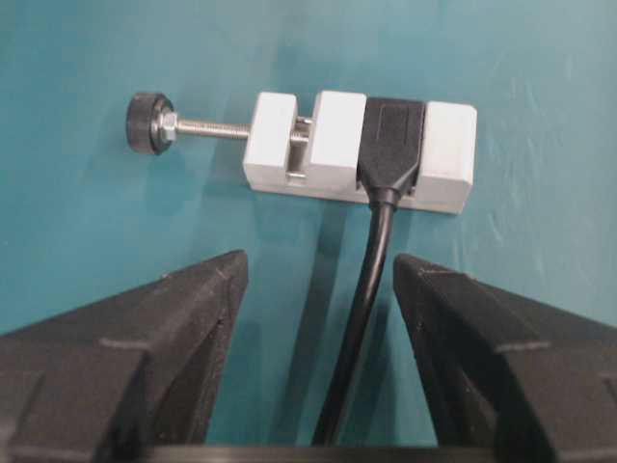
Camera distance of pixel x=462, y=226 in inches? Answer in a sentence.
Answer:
The distance between the camera and pixel x=462, y=226 comes out to 7.4 in.
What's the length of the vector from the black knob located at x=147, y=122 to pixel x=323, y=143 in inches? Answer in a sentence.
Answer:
The segment joining the black knob located at x=147, y=122 and pixel x=323, y=143 has a length of 2.1 in.
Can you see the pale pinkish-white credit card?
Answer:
no
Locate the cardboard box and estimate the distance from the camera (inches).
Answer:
No cardboard box in view, so I can't say.
